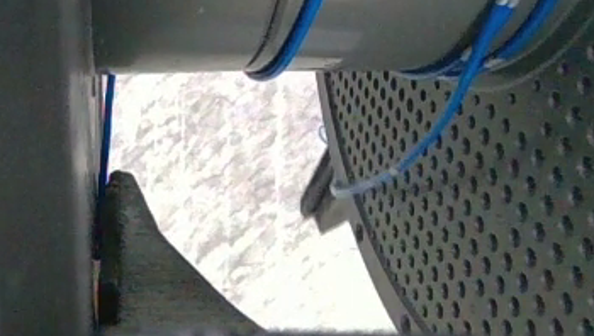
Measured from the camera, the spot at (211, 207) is 49 cm away.
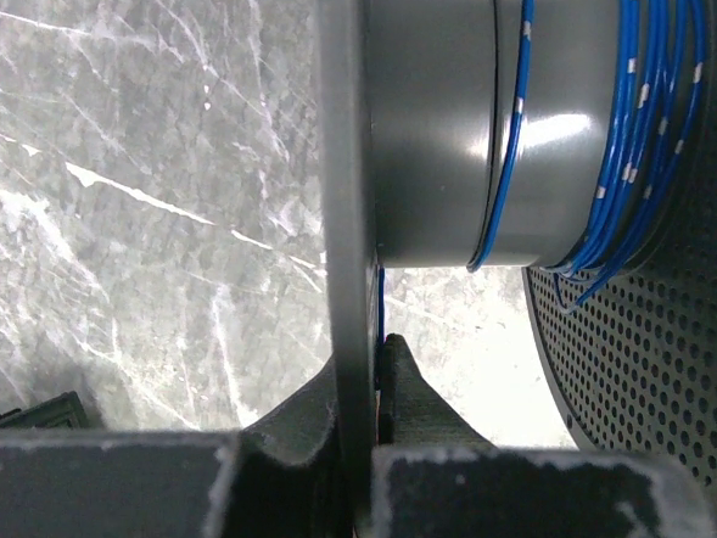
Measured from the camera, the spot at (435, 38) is 10 cm away.
